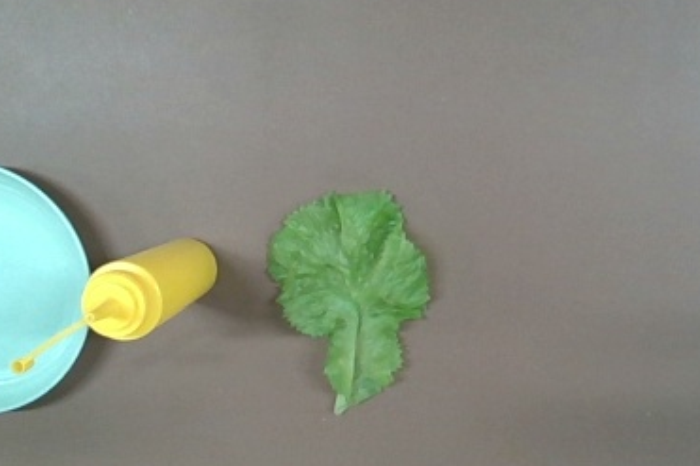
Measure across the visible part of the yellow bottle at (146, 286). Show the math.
Physical size: about 4.5 cm
Edge pixels: (136, 255), (159, 325)
Apparent size = sqrt((159 - 136)^2 + (325 - 255)^2) = 74 px
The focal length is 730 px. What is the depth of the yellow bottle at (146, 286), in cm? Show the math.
Distance from the camera = focal length * physical size / apparent size = 730 * 4.5 / 74 = 44.4 cm
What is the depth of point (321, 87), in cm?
54.5
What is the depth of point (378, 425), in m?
0.57
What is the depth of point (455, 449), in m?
0.57
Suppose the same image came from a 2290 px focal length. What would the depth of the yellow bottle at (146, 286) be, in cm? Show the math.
Distance from the camera = focal length * physical size / apparent size = 2290 * 4.5 / 74 = 139.3 cm
